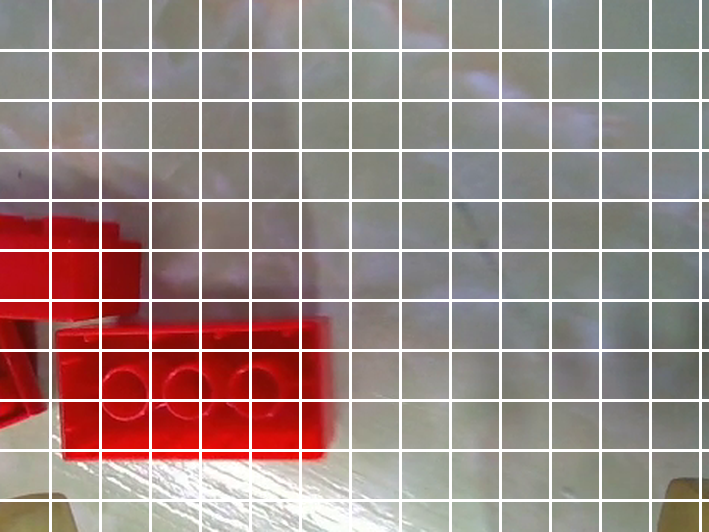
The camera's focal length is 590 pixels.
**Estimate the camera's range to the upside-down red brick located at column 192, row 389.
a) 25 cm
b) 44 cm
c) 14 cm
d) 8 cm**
c) 14 cm

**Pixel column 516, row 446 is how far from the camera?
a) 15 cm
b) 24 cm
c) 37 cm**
a) 15 cm

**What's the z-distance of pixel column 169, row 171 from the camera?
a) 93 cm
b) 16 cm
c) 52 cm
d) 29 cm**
b) 16 cm

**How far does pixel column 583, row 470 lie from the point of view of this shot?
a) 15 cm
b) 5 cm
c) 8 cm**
a) 15 cm

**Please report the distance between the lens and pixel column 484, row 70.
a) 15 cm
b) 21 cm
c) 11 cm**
a) 15 cm

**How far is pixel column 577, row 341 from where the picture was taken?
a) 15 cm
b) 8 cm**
a) 15 cm

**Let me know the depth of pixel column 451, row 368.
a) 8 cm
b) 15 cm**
b) 15 cm

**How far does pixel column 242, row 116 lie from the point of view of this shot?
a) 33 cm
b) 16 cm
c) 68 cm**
b) 16 cm

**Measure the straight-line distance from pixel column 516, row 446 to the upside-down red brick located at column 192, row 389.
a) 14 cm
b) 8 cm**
b) 8 cm

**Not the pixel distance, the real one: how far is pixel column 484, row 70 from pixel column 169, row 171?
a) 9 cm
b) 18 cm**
a) 9 cm

